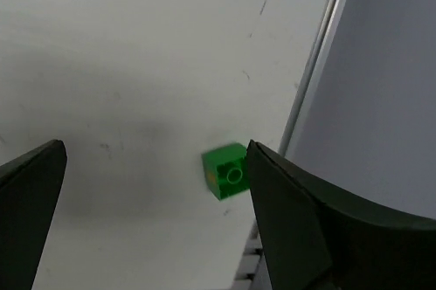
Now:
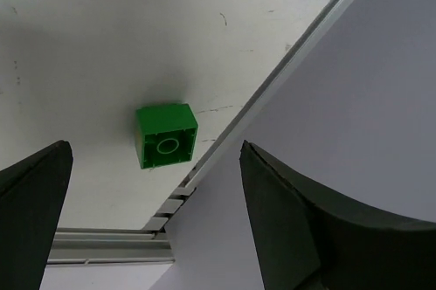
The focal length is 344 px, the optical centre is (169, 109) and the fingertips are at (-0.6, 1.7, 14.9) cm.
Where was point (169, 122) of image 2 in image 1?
[230, 155]
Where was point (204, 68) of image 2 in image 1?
[243, 112]
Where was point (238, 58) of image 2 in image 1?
[265, 100]
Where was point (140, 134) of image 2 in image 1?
[211, 172]
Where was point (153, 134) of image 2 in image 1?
[221, 165]
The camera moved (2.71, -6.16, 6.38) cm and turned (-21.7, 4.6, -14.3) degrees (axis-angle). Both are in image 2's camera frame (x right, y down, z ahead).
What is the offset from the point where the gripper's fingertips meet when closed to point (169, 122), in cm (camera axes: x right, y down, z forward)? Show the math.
In image 1: (230, 155)
Lens distortion: small
Corrected for the turn = (230, 155) rotated by (21.7, -4.6, 14.3) degrees = (206, 35)
Parallax in y = 35 - 122 = -87 px
Pixels from centre = 35 - 109 = -74 px
Depth = (focal length · move down - pixels from centre · move ahead) / parallax = (344 · (-6.16) - (-74) · 6.38) / (-87) = (-2119.04 - (-472.12)) / (-87) = -1646.92 / (-87) = 18.9 cm
Right of the camera = (x - centre x) · depth / focal length = (169 - 169) · 18.9 / 344 = 0.0 cm
Down from the camera = (y - centre y) · depth / focal length = (122 - 109) · 18.9 / 344 = 0.7 cm
Offset = (right, down, depth) - fingertips = (0.0, 0.7, 18.9) - (-0.6, 1.7, 14.9) = (0.6, -1.0, 4.0) cm
Is that point where the fingertips would close? no
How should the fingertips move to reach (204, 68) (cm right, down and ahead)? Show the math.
In image 1: (243, 112)
Lens distortion: small
Corrected for the turn = (243, 112) rotated by (21.7, -4.6, 14.3) degrees = (232, -6)
Parallax in y = -6 - 68 = -74 px
Pixels from centre = -6 - 109 = -115 px
Depth = (focal length · move down - pixels from centre · move ahead) / parallax = (344 · (-6.16) - (-115) · 6.38) / (-74) = (-2119.04 - (-733.7)) / (-74) = -1385.34 / (-74) = 18.7 cm
Right of the camera = (x - centre x) · depth / focal length = (204 - 169) · 18.7 / 344 = 1.9 cm
Down from the camera = (y - centre y) · depth / focal length = (68 - 109) · 18.7 / 344 = -2.2 cm
Offset = (right, down, depth) - fingertips = (1.9, -2.2, 18.7) - (-0.6, 1.7, 14.9) = (2.5, -3.9, 3.8) cm
Is that point where the fingertips would close? no
